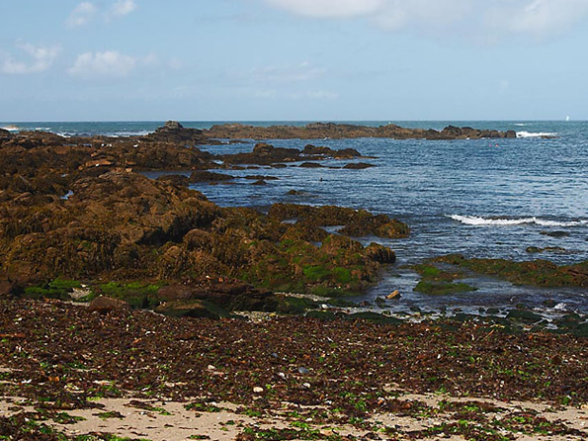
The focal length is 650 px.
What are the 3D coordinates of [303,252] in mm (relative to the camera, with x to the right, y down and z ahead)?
(289, 938, 18945)

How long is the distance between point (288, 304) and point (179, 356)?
5076mm

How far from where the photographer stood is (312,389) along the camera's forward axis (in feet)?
30.2

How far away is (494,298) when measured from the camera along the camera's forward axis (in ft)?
53.7

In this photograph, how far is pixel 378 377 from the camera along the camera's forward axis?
996 centimetres

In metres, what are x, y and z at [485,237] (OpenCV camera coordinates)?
(7.21, 0.65, 24.39)

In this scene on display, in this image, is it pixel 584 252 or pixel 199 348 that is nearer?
pixel 199 348

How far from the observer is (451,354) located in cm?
1122

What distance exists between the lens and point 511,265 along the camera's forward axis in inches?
743

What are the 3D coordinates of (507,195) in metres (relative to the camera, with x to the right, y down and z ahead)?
(12.60, -1.49, 38.29)

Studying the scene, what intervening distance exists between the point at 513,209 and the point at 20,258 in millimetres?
23459

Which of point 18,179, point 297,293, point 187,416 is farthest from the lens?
point 18,179

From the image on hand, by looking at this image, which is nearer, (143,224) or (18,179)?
(143,224)

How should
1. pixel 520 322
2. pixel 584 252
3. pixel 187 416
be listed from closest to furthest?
pixel 187 416 < pixel 520 322 < pixel 584 252

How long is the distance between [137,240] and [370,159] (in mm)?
53694

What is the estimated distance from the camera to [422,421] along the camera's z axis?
8.04m

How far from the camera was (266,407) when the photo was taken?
328 inches

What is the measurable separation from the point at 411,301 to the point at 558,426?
8.11m

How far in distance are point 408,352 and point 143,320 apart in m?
5.07

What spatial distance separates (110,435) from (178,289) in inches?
308

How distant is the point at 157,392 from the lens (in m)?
8.73

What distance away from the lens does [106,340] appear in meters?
11.0

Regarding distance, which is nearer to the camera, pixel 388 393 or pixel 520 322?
pixel 388 393
